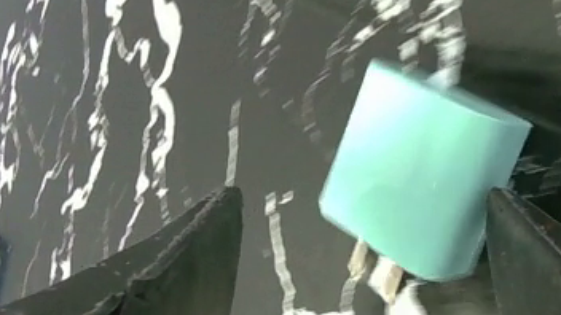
[request] Should the gripper translate right or left in the image frame to decrease separation from the teal plug at x=424, y=150?
A) left
B) right
[reply] B
[request] Would the fingertips undershoot the teal plug at x=424, y=150 if the gripper advanced 2cm?
A) Yes
B) No
[reply] B
